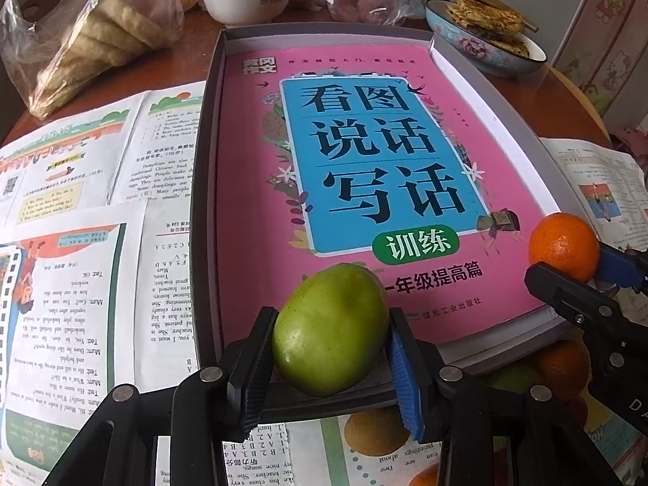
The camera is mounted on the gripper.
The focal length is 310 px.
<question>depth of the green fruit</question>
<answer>Approximately 93 mm</answer>
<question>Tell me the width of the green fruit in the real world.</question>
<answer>Approximately 37 mm</answer>
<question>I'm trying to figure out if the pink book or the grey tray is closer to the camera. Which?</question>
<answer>The grey tray</answer>
